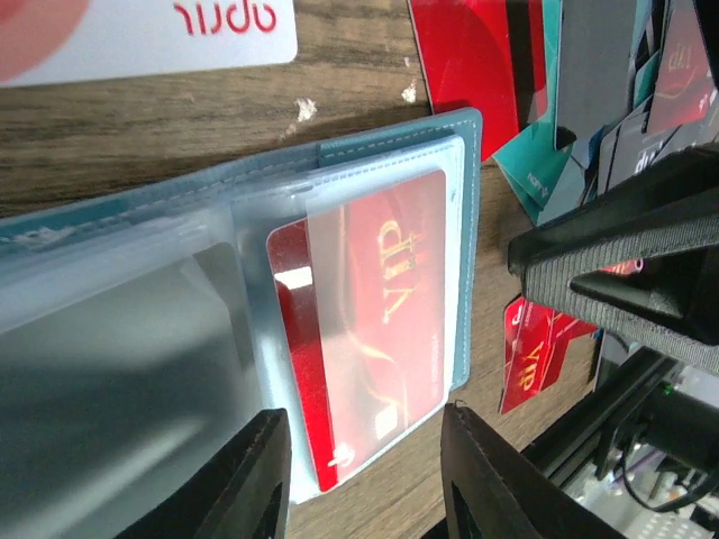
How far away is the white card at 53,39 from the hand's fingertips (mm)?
Approximately 90 mm.

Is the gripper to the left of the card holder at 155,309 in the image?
No.

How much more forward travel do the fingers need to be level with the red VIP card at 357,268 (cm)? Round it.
Approximately 3 cm.

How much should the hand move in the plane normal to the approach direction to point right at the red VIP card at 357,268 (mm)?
2 mm left, then 27 mm up.

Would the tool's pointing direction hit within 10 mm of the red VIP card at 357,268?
No.

